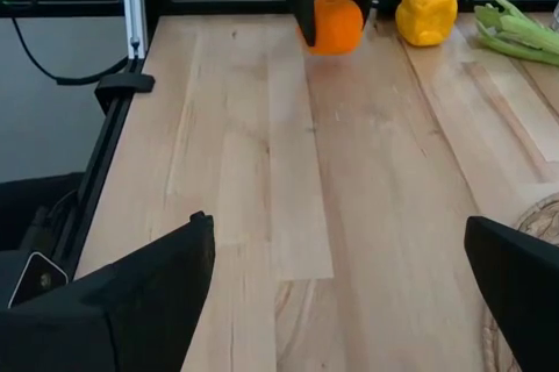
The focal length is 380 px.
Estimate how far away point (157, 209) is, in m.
0.323
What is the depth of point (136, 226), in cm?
31.2
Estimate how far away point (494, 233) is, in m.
0.093
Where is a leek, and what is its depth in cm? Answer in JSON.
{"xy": [514, 35], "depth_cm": 47.6}
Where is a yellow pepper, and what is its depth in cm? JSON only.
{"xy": [428, 6], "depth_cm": 46.9}
